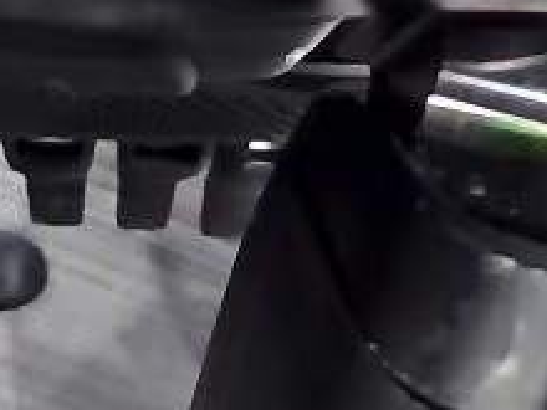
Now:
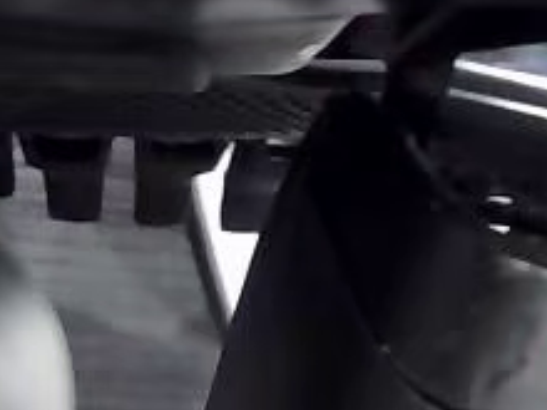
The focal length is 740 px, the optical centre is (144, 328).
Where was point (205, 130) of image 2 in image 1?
on the gripper
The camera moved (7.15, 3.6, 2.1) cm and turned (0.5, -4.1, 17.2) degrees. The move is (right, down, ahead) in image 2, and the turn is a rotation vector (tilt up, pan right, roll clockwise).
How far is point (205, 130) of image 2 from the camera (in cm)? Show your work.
Same point in image 1: it moves with the camera, so can't triangulate
Depth ~ 8.9 cm
